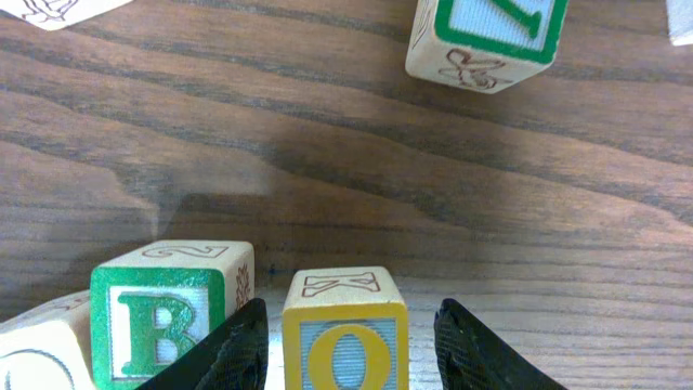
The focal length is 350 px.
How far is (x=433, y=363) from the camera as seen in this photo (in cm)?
11.5

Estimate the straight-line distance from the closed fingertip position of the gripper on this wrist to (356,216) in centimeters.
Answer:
3.1

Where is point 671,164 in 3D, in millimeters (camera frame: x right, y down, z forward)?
(105, -10, 114)

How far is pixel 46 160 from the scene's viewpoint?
0.342ft

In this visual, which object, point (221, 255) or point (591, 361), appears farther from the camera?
point (591, 361)

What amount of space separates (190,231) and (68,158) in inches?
1.64

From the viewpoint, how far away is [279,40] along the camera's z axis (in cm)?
10.5

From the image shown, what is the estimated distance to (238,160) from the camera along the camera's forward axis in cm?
10.7

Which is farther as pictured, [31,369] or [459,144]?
[459,144]

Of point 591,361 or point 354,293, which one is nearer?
point 354,293

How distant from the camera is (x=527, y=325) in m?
0.116

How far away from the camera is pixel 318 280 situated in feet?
0.322

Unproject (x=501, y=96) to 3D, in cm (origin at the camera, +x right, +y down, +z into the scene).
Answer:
(4.8, -3.1, 10.9)

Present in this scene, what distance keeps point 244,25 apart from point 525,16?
7.6 cm

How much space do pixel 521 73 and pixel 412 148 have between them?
0.119 ft

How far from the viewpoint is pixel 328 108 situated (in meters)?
0.107

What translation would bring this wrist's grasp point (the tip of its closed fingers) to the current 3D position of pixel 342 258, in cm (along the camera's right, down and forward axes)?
(-0.1, -1.4, 1.6)

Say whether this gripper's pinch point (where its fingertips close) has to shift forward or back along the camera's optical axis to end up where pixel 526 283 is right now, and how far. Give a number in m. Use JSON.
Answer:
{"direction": "forward", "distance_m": 0.019}

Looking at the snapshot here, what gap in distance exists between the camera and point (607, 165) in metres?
0.113

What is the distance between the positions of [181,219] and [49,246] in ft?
0.135

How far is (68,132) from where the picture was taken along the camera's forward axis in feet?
0.341

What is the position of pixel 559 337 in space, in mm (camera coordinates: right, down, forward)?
(70, 48, 117)

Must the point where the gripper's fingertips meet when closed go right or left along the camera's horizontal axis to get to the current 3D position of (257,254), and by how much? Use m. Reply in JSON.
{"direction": "left", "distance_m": 0.028}
